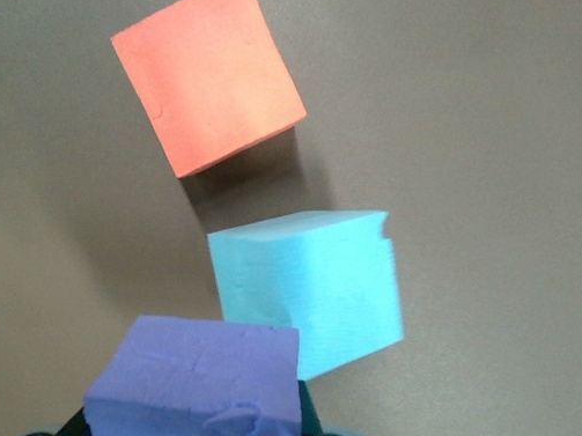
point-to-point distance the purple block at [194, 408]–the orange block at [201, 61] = 12.9 centimeters
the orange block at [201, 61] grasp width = 5.6 centimeters
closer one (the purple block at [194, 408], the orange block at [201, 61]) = the purple block
